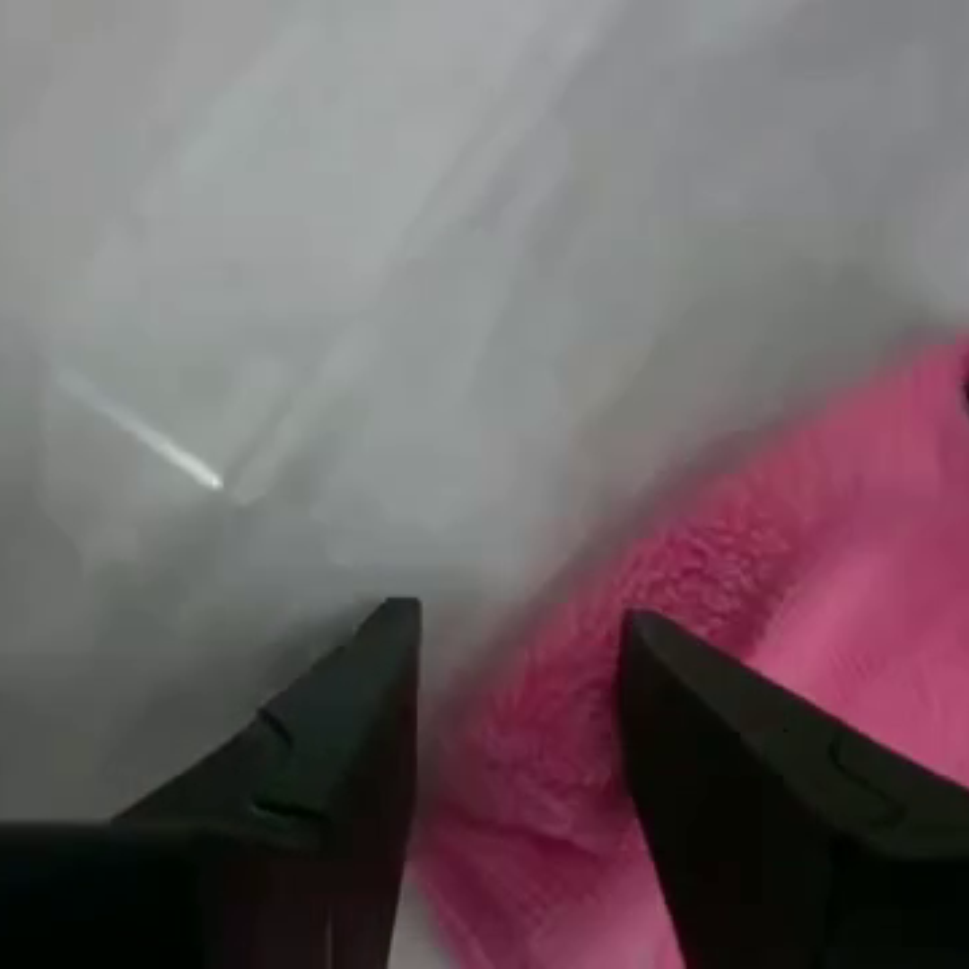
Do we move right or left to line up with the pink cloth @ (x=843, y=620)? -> right
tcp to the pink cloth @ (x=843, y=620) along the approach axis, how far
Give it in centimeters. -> 2.7
